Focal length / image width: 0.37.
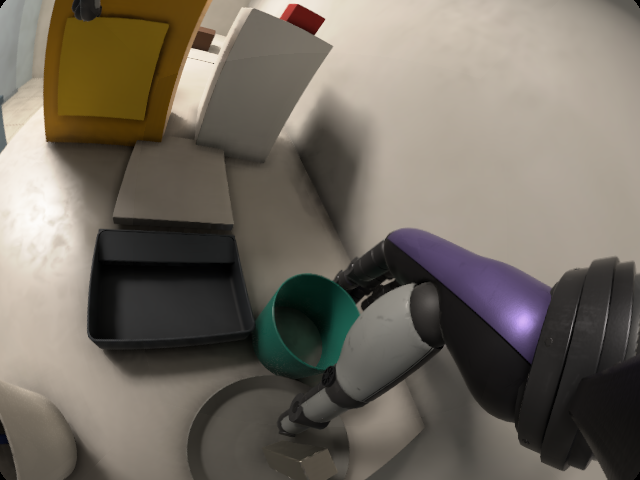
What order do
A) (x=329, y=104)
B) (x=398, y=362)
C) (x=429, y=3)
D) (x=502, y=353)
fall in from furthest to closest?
(x=329, y=104) > (x=429, y=3) > (x=398, y=362) > (x=502, y=353)

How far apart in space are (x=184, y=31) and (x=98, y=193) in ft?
0.883

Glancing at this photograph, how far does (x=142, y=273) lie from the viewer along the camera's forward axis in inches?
8.84

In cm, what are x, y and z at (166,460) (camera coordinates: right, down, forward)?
(-14.5, 20.8, 12.0)

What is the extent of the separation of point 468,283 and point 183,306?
0.270m

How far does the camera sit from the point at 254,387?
8.39 inches

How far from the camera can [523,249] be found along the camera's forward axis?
21.6 cm

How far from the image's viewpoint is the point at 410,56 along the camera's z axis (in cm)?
33.4

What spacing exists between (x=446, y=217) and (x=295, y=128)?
1.674ft

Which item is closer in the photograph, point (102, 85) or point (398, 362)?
point (398, 362)

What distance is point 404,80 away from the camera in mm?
351

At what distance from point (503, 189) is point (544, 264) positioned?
10.8 cm

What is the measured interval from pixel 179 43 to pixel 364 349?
0.436m

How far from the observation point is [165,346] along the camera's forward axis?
0.620 feet

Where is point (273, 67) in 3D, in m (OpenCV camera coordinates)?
(-0.080, -0.296, 0.329)

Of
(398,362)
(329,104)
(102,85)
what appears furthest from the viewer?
(329,104)

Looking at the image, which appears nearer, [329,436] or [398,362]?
[398,362]

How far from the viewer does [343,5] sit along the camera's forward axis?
0.481 m

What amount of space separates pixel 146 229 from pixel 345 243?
0.350 m

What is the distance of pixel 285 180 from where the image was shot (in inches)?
19.89

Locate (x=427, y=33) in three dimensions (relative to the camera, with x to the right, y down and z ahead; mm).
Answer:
(203, -389, 296)

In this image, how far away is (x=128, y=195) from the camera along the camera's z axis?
25.4 centimetres

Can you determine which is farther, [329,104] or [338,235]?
[329,104]
